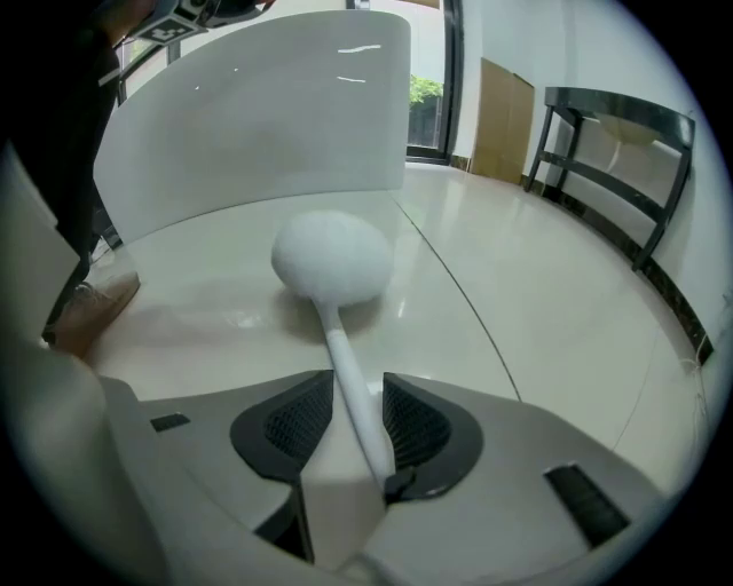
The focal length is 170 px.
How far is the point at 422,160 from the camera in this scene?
1.367 m

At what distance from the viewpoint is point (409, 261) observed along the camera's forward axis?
0.792 ft

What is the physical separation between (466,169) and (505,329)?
1.658 metres

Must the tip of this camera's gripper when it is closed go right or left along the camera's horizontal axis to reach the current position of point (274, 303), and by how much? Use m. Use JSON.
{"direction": "left", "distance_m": 0.096}

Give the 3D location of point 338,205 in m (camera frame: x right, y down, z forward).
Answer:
(-0.063, -0.207, 0.404)

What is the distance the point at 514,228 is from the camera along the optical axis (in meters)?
0.356

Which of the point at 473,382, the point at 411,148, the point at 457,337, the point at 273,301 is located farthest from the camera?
the point at 411,148

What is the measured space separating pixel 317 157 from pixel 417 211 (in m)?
0.334

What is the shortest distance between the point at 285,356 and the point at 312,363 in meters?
0.026

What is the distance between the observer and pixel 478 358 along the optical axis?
0.140 meters

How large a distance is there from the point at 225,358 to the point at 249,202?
53.0 centimetres

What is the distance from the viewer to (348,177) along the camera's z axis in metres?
0.481

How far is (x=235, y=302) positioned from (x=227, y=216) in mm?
382

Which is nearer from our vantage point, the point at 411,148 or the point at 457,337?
the point at 457,337

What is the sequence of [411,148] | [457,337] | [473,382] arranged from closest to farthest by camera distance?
1. [473,382]
2. [457,337]
3. [411,148]

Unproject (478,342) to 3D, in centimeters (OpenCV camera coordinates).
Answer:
(11.6, 5.6, 15.2)

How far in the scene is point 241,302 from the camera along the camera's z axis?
0.608 feet

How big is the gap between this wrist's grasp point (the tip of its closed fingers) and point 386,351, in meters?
0.050

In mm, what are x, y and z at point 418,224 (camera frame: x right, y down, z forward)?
(110, -127, 326)

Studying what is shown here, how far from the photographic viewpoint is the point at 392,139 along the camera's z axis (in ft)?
1.394

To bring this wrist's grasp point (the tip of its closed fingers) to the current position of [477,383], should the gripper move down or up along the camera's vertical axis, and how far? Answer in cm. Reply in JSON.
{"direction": "down", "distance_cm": 3.1}

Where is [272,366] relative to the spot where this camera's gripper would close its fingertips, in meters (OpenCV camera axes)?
(-0.075, 0.018, 0.030)

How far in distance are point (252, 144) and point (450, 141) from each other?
174.3 cm

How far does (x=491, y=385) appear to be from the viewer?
4.76 inches

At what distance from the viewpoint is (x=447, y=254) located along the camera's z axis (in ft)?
0.829

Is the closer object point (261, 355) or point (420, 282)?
point (261, 355)

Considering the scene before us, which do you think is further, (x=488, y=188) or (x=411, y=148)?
(x=411, y=148)
